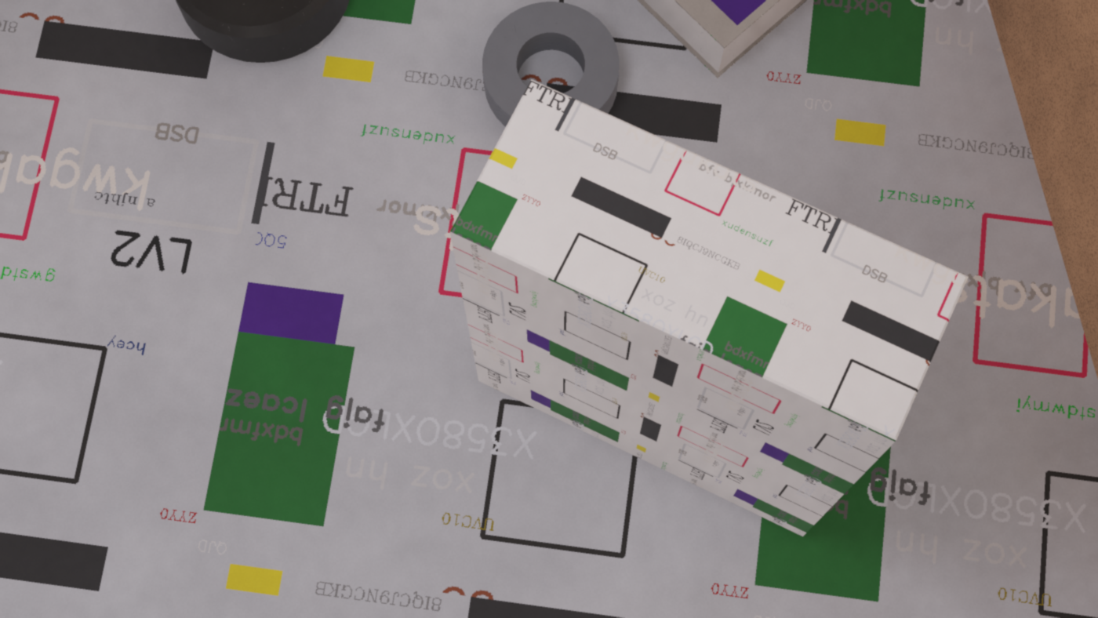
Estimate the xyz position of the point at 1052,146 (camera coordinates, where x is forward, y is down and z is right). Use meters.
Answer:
(0.748, -0.074, 0.228)

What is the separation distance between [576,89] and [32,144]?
257mm

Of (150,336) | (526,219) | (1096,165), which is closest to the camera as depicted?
(526,219)

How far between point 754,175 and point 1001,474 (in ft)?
0.577

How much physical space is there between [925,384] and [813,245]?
22.5 centimetres

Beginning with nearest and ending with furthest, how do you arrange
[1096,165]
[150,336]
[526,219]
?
[526,219] → [1096,165] → [150,336]

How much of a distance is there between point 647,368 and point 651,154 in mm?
81

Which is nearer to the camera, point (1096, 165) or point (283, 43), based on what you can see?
point (1096, 165)

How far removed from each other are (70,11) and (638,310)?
1.299 ft

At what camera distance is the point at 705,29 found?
29.80 inches

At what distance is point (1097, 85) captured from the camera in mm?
685

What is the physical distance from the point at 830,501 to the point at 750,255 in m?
0.142

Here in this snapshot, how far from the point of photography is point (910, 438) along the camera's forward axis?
2.420 feet

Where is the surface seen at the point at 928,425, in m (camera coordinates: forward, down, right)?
(0.739, 0.052, 0.170)

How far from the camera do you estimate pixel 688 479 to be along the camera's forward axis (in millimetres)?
727

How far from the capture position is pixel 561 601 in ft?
2.357

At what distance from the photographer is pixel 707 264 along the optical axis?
54.1 cm

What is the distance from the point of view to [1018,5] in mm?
758

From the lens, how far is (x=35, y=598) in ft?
2.362

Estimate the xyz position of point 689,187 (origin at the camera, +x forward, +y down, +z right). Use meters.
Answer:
(0.548, -0.040, 0.047)

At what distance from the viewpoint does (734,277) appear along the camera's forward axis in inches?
21.25

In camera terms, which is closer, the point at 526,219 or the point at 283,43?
the point at 526,219
